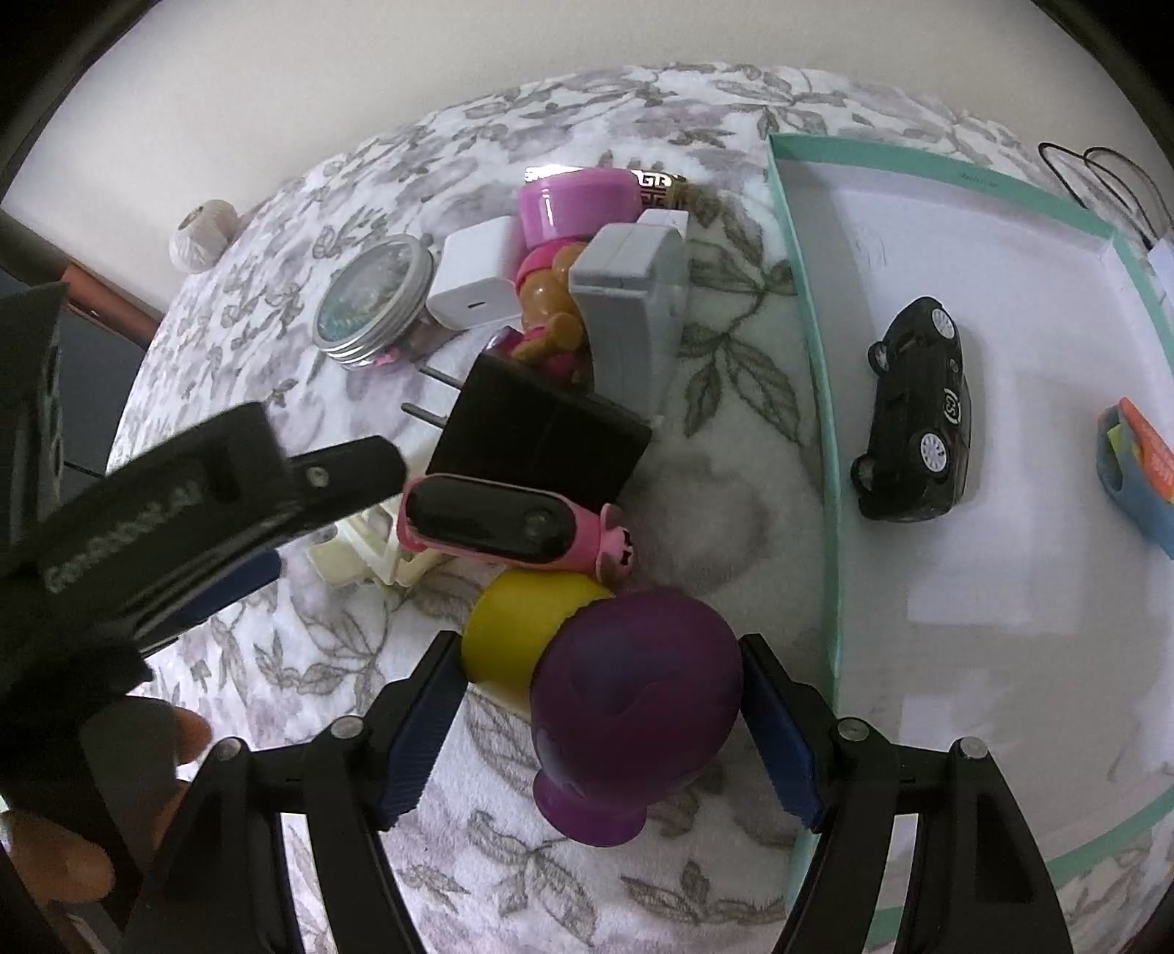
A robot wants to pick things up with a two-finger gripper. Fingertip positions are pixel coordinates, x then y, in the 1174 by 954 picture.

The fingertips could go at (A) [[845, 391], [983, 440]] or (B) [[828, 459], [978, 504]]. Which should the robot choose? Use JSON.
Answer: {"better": "A", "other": "blocked"}

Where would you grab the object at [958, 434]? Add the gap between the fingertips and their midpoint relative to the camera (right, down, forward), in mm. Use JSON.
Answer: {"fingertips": [[848, 413], [972, 434]], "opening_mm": 47, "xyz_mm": [101, -30, 114]}

